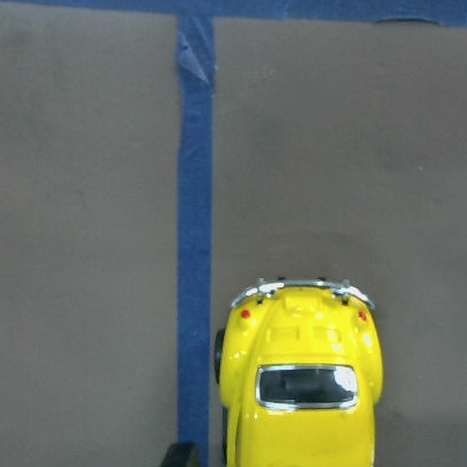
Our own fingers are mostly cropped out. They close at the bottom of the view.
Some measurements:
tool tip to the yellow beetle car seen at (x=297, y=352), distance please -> 4 cm
